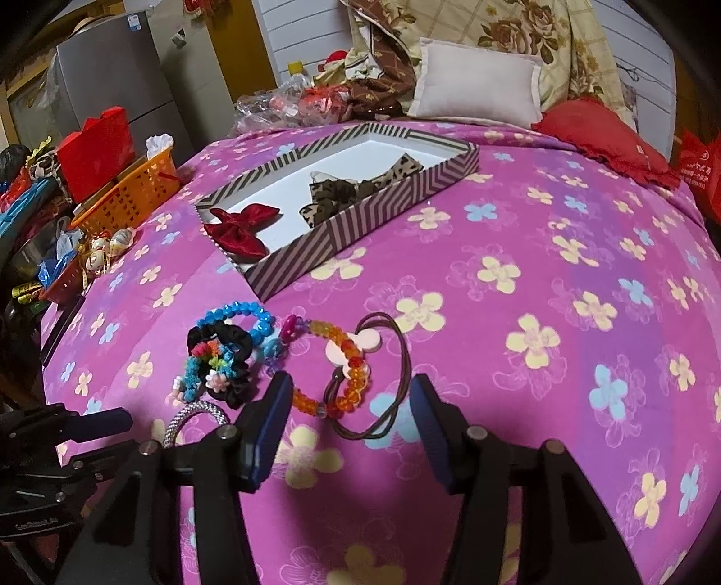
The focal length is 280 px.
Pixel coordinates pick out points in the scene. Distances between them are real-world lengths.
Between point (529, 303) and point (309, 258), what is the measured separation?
0.18m

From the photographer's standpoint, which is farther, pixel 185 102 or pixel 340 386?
pixel 185 102

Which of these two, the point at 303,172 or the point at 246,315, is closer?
the point at 246,315

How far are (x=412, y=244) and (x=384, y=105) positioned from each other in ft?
2.37

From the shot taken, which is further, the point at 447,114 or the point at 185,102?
the point at 185,102

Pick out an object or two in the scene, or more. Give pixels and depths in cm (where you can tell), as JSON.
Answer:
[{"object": "orange bracelet", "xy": [343, 369]}, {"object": "red cushion", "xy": [604, 140]}, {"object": "white pillow", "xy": [478, 86]}, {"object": "orange basket", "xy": [131, 194], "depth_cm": 43.9}]

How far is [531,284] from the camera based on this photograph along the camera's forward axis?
0.588 feet

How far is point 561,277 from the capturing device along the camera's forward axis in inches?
6.97

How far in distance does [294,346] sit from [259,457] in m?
0.12

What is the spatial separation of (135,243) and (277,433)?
52.6 cm

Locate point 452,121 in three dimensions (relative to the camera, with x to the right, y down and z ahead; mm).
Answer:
(299, -536, 617)

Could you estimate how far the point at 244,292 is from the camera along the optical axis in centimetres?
23.5

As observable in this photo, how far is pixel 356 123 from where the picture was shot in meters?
0.59

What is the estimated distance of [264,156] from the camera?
521 mm

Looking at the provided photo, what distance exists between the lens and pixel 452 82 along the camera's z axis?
56.9 centimetres

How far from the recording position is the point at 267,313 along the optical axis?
202 millimetres

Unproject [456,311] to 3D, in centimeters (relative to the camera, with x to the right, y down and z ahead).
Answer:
(7.4, 0.2, 17.9)

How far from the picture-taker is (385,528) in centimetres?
10.4
